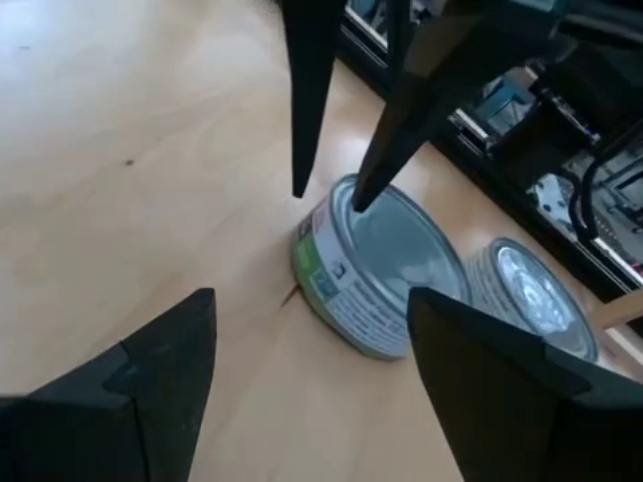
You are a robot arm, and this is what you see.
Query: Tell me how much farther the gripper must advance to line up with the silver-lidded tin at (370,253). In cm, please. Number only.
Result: 6.9
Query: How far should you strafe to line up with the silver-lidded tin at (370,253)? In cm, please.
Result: 3.1 to the right
